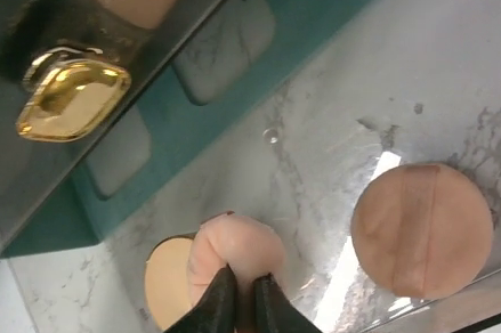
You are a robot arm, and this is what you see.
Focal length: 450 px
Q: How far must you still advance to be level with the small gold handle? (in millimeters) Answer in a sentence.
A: The forward offset of the small gold handle from the gripper's fingertips along the approach axis is 37 mm.
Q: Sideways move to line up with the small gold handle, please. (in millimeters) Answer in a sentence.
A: Measured sideways from the fingers, the position of the small gold handle is 51 mm left.
